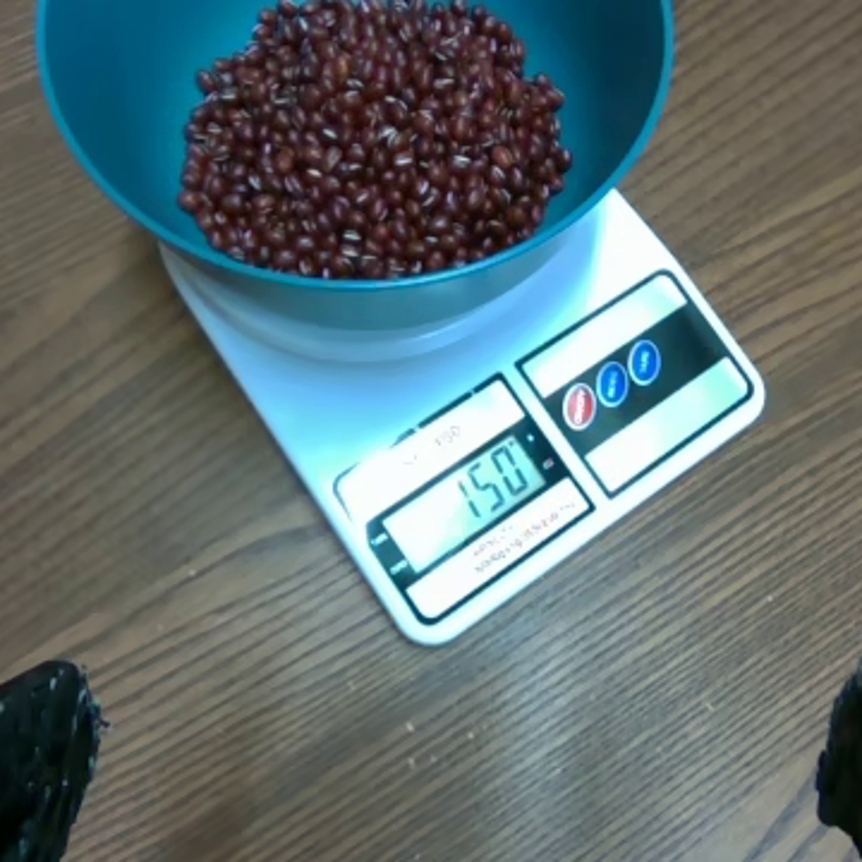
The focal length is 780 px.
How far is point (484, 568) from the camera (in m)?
0.248
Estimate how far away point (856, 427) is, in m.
0.287
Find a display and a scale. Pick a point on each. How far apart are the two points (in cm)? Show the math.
Display: pixel (484, 489), depth ≈ 25.4 cm
Scale: pixel (480, 432), depth ≈ 25.7 cm
Gap across the image ≈ 1.9 cm
Depth gap = 25.7 - 25.4 = 0.3 cm
Distance = √(gap across the image² + depth gap²) = √(1.9² + 0.3²) = 1.9 cm
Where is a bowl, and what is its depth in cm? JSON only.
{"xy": [123, 51], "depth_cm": 22.6}
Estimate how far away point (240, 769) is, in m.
0.241
